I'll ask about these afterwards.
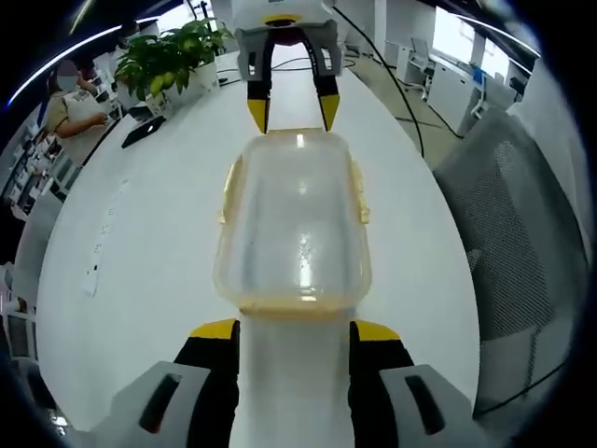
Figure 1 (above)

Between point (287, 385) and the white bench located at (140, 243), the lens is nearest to point (287, 385).
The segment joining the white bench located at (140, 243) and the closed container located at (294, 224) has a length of 0.232 metres.
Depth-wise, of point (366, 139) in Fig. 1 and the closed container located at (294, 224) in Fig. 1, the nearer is the closed container located at (294, 224) in Fig. 1.
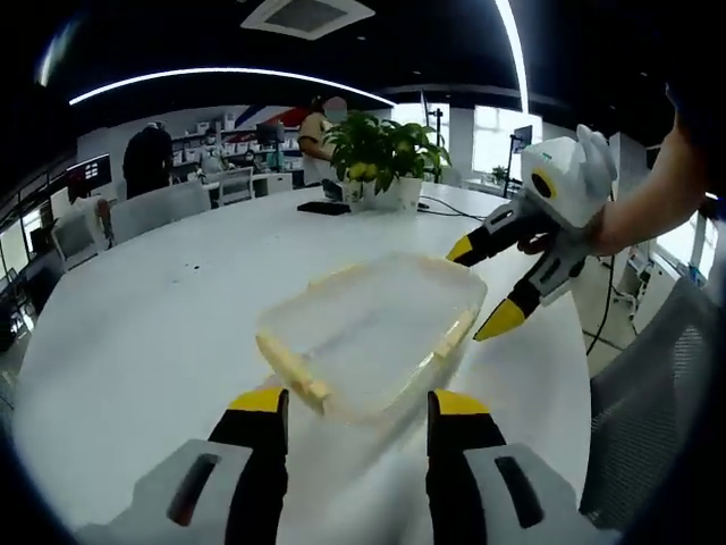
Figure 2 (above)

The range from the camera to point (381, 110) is 5.380 metres.
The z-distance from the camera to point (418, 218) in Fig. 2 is 0.653 metres.
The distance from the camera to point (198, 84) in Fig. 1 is 0.429 metres.
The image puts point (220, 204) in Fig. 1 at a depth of 0.246 metres.
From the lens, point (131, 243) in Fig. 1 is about 0.231 metres away.
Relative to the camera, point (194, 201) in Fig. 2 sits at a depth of 0.819 metres.
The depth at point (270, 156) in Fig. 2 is 3.685 metres.
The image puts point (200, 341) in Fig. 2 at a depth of 0.212 metres.
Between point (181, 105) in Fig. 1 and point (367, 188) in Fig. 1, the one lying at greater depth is point (181, 105) in Fig. 1.
